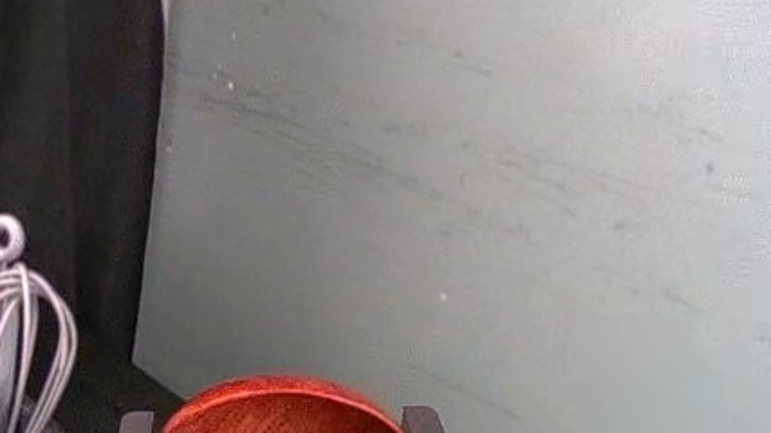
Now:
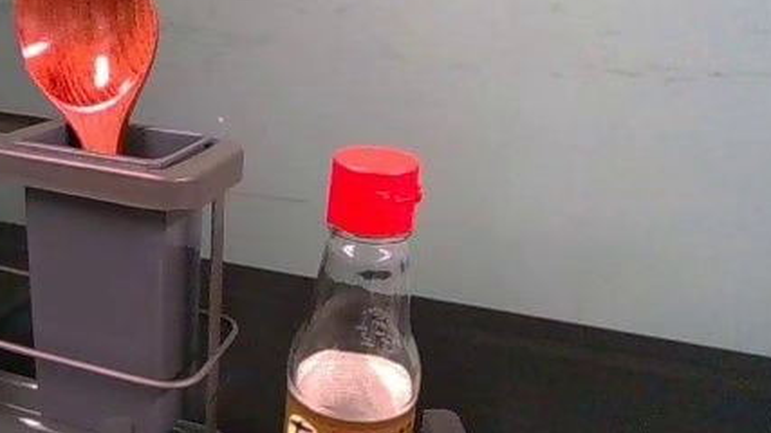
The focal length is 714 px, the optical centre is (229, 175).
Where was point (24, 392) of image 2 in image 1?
out of view
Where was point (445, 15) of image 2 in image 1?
[768, 275]
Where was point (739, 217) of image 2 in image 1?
out of view
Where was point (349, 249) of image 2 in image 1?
out of view
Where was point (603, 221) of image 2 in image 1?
out of view
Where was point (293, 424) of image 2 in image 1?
out of view
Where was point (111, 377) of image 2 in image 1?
out of view
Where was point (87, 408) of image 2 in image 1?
out of view
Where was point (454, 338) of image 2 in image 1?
out of view
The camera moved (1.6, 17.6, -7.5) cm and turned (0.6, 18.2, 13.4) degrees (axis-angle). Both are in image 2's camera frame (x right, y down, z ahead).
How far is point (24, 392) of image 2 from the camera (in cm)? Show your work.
Match in image 1: out of view, so can't triangulate
Estimated depth ≈ 36.2 cm
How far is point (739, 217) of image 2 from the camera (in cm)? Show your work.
Match in image 1: out of view, so can't triangulate
Estimated depth ≈ 71.2 cm
